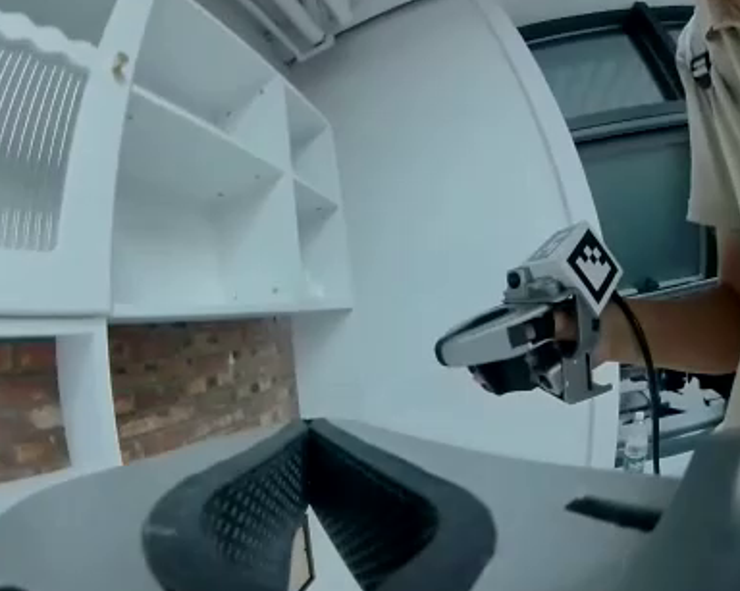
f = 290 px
Q1. Let me know whether point [415, 355] is farther from the camera than 300 centimeters.
A1. Nope

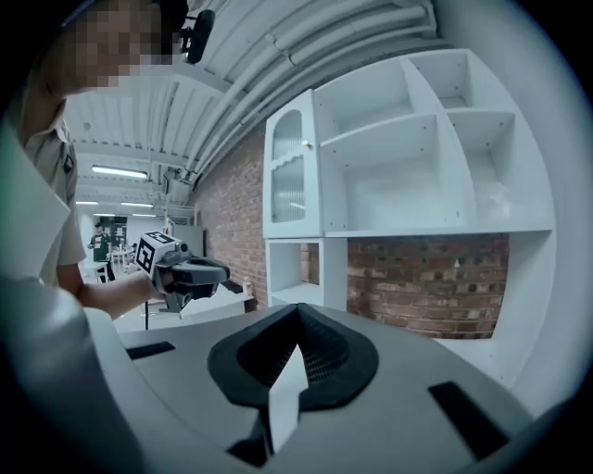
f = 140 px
Q2. Let me know whether point [256, 186] is farther from the camera than 52 centimeters.
A2. Yep

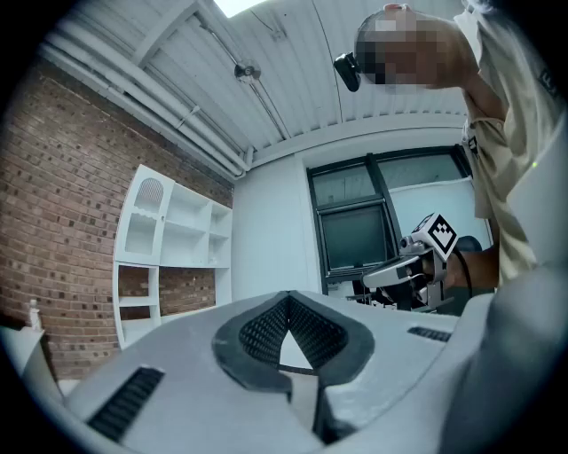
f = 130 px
Q3. Let me know whether point [335, 182] is farther from the camera than 430 centimeters.
A3. Nope

